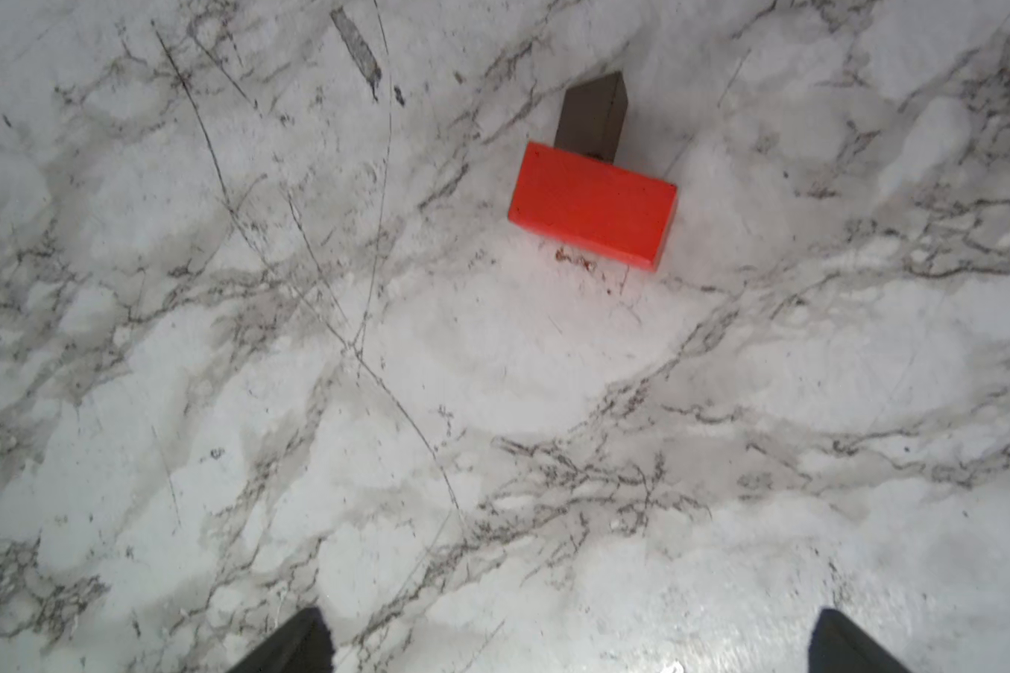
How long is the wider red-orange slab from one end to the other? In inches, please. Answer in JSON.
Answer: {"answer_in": 2.4}
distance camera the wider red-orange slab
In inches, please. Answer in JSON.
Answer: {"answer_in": 7.4}
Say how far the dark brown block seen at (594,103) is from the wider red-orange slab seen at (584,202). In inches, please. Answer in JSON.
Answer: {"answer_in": 1.6}
